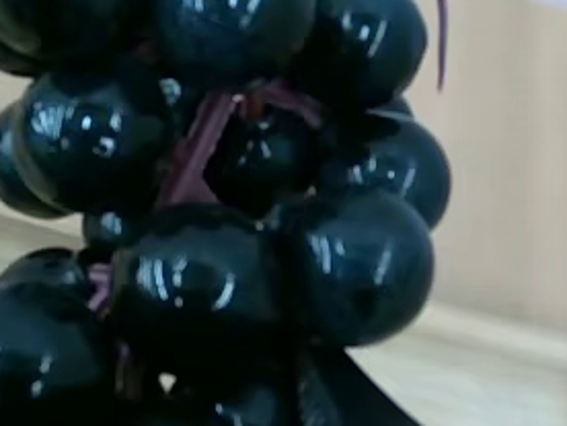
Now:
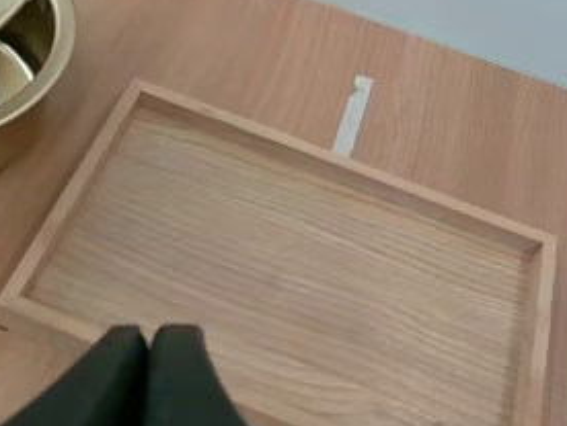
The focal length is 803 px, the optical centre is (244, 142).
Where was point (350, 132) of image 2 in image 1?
hidden
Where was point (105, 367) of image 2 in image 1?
on the gripper
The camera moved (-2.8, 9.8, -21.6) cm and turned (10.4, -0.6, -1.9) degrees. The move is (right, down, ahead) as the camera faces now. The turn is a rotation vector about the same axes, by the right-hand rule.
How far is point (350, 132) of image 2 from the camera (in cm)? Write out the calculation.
Same point in image 1: hidden, so can't triangulate
Estimated depth: about 50.2 cm
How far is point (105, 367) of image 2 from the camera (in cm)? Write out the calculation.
Same point in image 1: it moves with the camera, so can't triangulate
Estimated depth: about 9.8 cm
